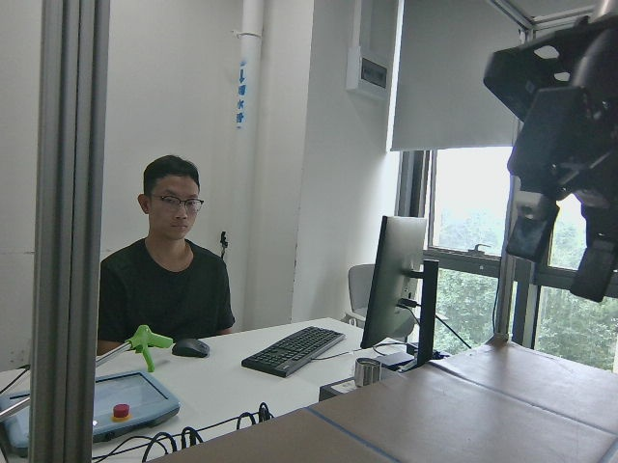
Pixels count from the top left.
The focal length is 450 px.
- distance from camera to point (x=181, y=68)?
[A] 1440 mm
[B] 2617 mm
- B
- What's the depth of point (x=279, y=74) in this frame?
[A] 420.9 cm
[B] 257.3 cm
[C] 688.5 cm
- B
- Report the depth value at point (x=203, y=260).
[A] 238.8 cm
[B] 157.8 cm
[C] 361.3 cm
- B
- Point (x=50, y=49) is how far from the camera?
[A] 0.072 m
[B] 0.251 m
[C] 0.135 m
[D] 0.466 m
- D
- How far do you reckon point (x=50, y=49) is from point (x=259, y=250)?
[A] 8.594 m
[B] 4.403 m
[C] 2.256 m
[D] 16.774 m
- C
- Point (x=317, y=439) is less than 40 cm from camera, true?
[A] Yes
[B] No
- B
